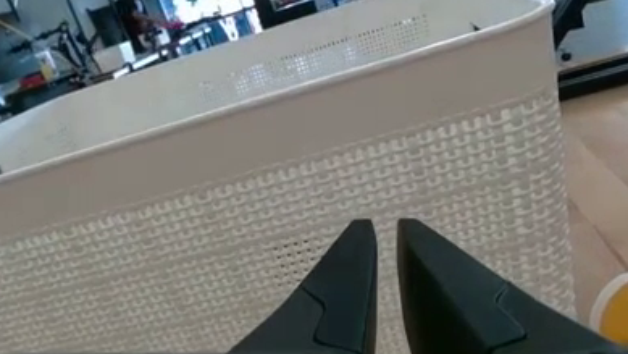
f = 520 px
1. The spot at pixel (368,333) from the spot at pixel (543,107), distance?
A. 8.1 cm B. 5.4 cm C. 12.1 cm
C
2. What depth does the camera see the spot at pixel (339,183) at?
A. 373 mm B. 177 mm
B
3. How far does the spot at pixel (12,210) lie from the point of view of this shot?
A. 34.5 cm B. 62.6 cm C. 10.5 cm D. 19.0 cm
D
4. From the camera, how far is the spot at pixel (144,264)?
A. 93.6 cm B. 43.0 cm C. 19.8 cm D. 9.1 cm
C
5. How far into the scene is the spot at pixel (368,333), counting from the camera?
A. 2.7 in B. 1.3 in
A
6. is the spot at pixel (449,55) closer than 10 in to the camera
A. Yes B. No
A
